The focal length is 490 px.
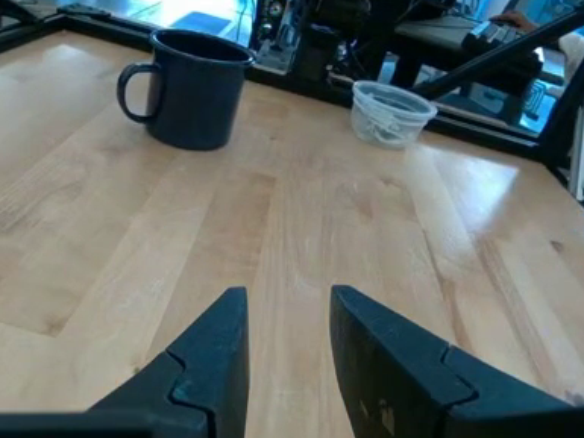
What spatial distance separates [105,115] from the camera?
48.7 centimetres

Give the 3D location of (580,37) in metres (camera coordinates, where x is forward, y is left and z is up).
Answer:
(0.721, -0.398, 0.254)

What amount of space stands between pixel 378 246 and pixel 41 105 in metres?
0.352

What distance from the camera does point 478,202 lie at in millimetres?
562

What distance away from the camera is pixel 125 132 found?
0.466 metres

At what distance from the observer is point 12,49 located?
572 mm

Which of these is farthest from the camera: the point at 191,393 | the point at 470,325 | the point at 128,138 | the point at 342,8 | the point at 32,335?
the point at 342,8

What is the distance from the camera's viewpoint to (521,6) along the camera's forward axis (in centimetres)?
222.3

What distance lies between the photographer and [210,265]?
1.085 feet

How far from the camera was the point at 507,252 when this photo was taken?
18.72 inches

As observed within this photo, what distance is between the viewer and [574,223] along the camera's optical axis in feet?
1.910

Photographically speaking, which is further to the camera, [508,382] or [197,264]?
[197,264]

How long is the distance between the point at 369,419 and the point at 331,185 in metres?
0.414

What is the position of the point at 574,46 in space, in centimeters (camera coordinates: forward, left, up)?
(72.9, -39.4, 24.4)

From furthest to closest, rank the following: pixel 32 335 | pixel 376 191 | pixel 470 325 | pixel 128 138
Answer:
1. pixel 376 191
2. pixel 128 138
3. pixel 470 325
4. pixel 32 335

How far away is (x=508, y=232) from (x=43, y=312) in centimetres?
43.6

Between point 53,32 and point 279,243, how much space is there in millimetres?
523

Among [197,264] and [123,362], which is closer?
[123,362]

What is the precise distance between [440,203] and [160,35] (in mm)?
329

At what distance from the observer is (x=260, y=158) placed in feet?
1.637

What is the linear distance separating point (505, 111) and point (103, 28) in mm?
829

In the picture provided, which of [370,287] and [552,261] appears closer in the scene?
[370,287]

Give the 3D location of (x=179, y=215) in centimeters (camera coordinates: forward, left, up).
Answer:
(37.3, 8.7, 0.2)
